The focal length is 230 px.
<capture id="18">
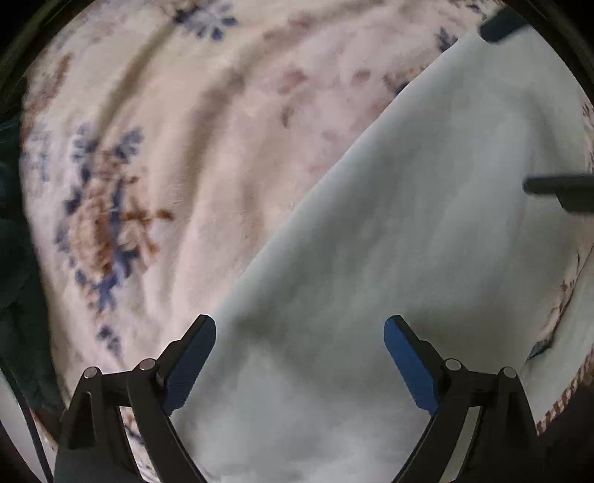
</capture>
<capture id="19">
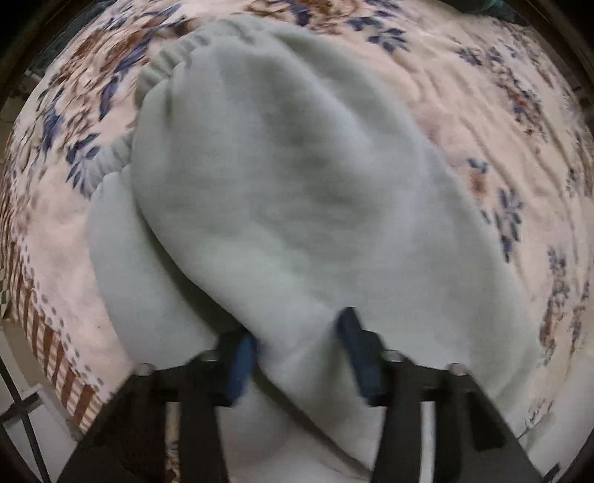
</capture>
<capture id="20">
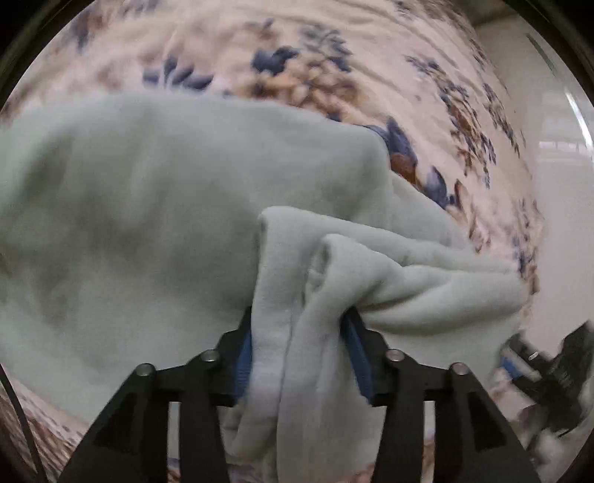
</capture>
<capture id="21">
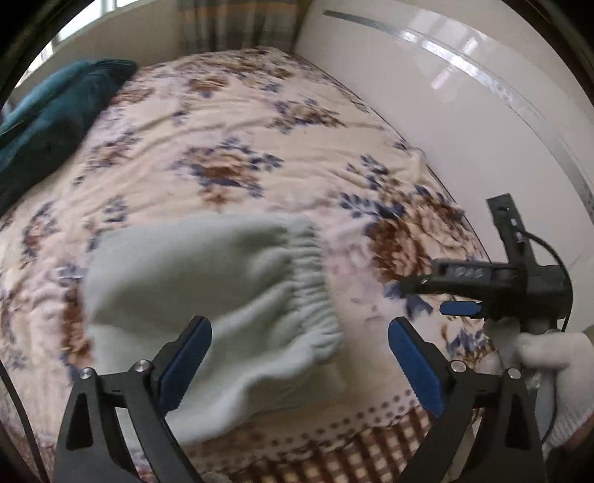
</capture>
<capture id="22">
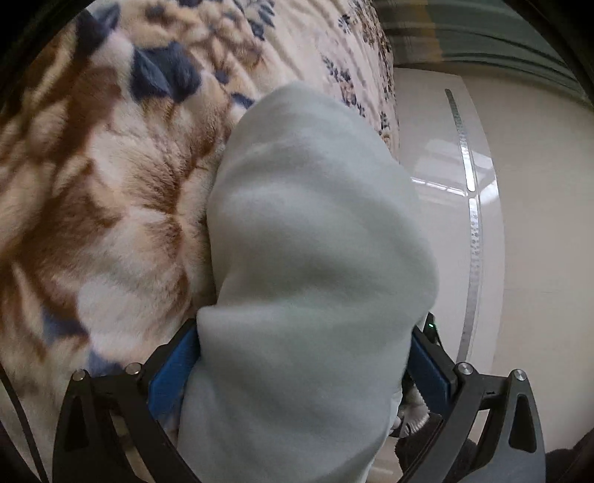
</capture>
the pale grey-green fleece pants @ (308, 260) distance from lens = 0.080 m
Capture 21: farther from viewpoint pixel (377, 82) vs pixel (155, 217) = Pixel (377, 82)
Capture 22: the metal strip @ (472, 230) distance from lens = 0.699 m
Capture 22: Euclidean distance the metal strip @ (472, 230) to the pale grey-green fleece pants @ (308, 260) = 0.923 m
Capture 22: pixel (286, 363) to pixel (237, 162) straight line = 0.093 m
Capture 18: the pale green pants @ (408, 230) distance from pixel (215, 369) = 0.177 m
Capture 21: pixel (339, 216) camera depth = 0.431 m
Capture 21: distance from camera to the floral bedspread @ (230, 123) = 0.548 m
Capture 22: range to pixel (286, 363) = 0.074 m
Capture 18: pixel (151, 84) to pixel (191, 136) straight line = 0.091 m
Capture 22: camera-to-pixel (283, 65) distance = 0.167 m
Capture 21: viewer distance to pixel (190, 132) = 0.515 m
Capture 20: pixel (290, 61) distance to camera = 0.156 m
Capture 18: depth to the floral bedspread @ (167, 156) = 0.156 m
